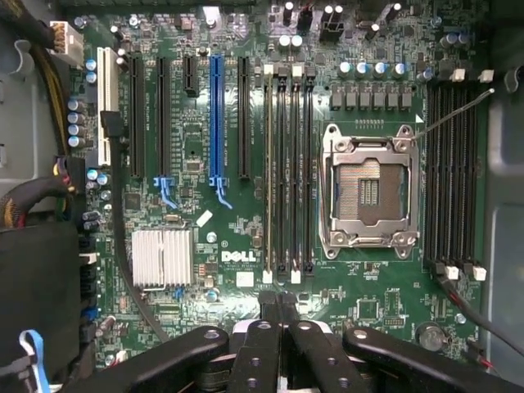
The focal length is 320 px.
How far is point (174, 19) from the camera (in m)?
0.245
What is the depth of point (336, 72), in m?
0.244
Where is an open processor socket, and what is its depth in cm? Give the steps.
Location: (366, 191)
Edge pixels: (369, 137), (369, 246)
Apparent size = 246 - 137 = 109 px
Physical size ≈ 8.3 cm
Depth = focal length × physical size / apparent size = 320 × 8.3 / 109 = 24.4 cm
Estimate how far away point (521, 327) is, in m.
0.217
